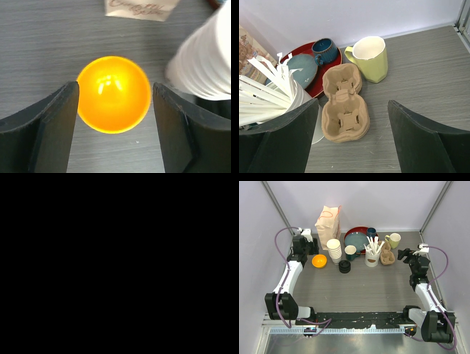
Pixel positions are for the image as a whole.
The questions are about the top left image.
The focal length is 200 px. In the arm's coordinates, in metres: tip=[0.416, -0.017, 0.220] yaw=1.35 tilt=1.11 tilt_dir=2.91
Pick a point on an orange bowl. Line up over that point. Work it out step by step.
Orange bowl: at (114, 95)
Where the gripper would land: (113, 97)
Gap right in the picture ≈ 0.001 m
Gap up in the picture ≈ 0.003 m
Picture right, in the arm's axes = (cos(yaw), sin(yaw)) = (cos(1.35), sin(1.35)) = (0.219, 0.976)
Picture up, in the arm's axes = (-sin(yaw), cos(yaw)) = (-0.976, 0.219)
Move = gap right × picture right + gap up × picture up = 0.001 × (0.219, 0.976) + 0.003 × (-0.976, 0.219) = (-0.003, 0.002) m
New position = tip + move = (0.416, -0.017) + (-0.003, 0.002) = (0.413, -0.015) m
Distance to move = √((-0.003)² + 0.002²) = 0.004 m
Lined up before moving (within 0.02 m)? 0.004 < 0.02, so yes
